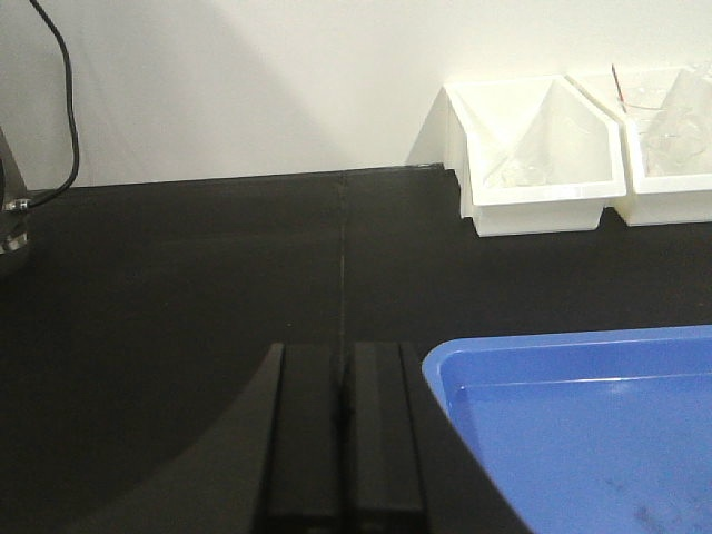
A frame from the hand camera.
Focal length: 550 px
is pixel column 244, row 448 nearer to camera compared to the tray @ column 579, row 423
(yes/no)

yes

Pixel column 678, row 29 — depth? Reply in plain English.

It's about 680 millimetres away.

From this vantage point, how far off is pixel column 272, row 453? Reply in plain English.

Close to 80 millimetres.

How far is pixel column 424, row 189 from where the picture was taken? Reply in plain English.

The camera is 718 millimetres from pixel column 424, row 189.

